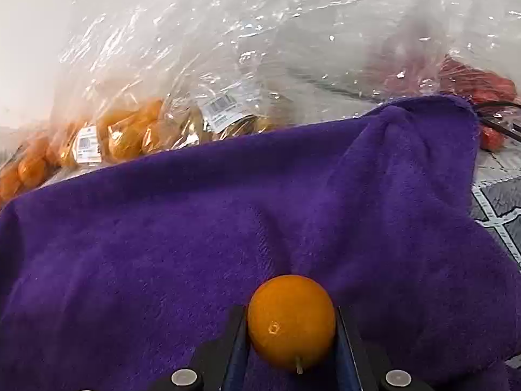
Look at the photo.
Width of the bright orange round citrus fruit please.
~1.1 in
How far is the bright orange round citrus fruit from me, looking through this camera?
~3.9 in
